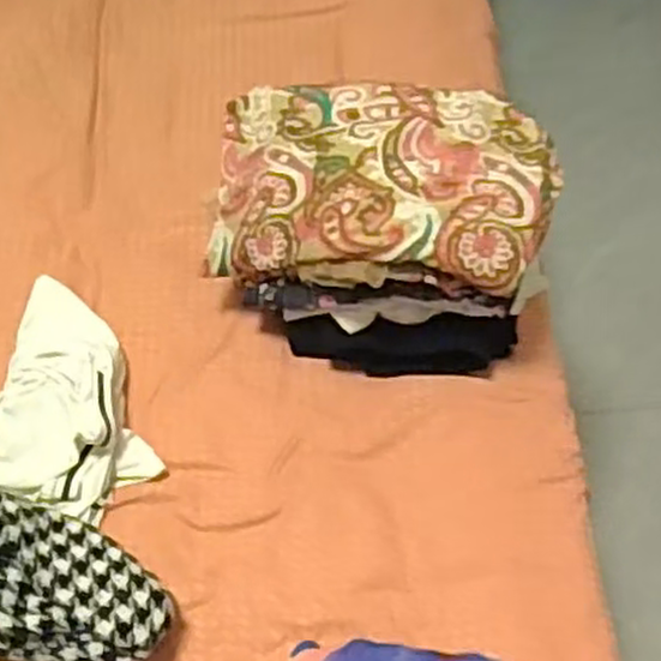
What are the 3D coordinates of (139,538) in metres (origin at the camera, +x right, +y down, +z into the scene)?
(-0.186, 0.202, 0.853)

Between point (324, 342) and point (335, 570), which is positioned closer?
point (335, 570)

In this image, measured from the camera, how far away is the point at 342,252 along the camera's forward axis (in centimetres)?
85.9

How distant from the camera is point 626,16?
2173 millimetres

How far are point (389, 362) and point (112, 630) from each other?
393 millimetres

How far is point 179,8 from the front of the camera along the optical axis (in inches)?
52.31

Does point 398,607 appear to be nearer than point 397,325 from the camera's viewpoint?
Yes

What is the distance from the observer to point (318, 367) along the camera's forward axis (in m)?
0.972

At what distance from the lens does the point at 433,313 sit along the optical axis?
3.063 ft

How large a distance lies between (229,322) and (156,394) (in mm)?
118

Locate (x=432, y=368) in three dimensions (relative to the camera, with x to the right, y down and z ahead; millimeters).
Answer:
(107, 42, 953)

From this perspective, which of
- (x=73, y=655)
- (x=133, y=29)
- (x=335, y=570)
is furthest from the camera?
(x=133, y=29)

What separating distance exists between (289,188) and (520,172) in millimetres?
224

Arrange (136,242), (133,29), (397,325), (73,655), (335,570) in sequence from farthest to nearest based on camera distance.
(133,29)
(136,242)
(397,325)
(335,570)
(73,655)

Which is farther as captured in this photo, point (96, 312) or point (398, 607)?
point (96, 312)

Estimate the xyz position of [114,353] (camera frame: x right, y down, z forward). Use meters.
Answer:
(-0.223, 0.025, 0.928)

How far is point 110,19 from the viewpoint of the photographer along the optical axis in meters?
1.313

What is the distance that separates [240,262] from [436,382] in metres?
0.236

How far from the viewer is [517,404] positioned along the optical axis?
92.9 centimetres

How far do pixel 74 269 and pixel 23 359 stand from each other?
18.2 cm

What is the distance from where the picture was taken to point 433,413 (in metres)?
0.929

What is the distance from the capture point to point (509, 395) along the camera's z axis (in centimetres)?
93.6

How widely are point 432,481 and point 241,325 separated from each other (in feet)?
0.910
